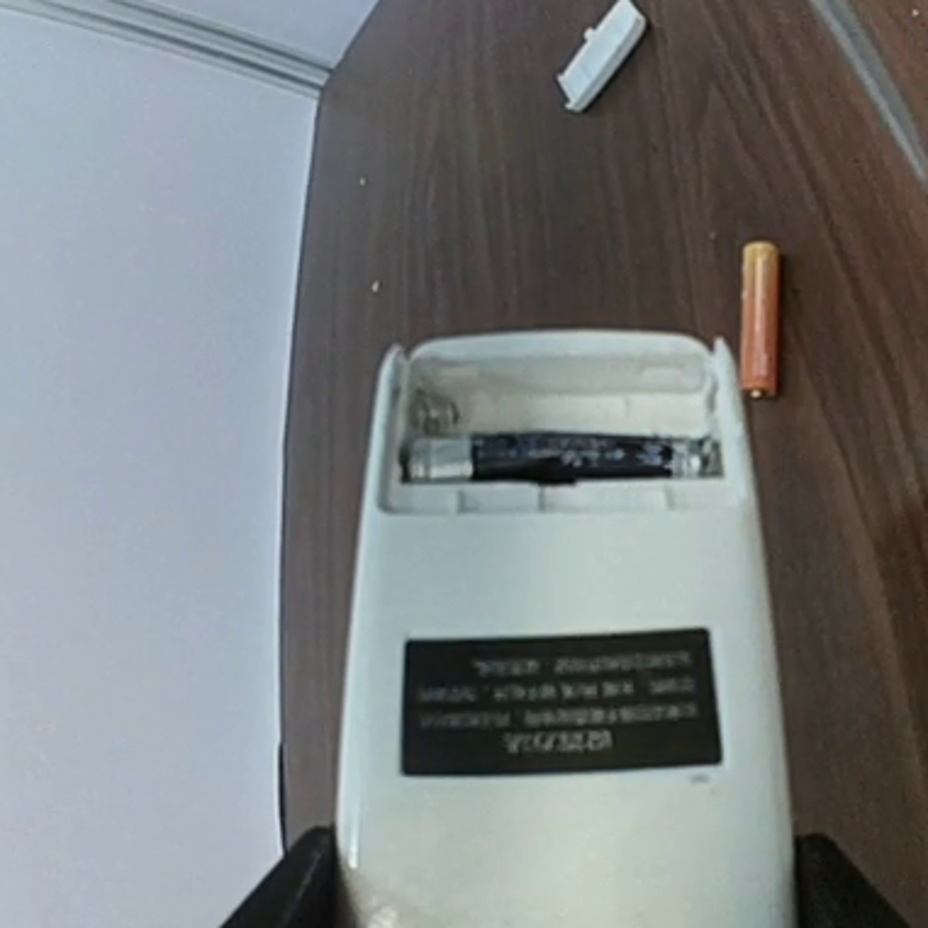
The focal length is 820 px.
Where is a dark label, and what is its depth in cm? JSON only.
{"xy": [556, 702], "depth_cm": 9.1}
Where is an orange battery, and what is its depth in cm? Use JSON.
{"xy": [763, 259], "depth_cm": 22.3}
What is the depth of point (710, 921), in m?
0.077
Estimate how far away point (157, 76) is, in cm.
65.0
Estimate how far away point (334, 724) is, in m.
0.431
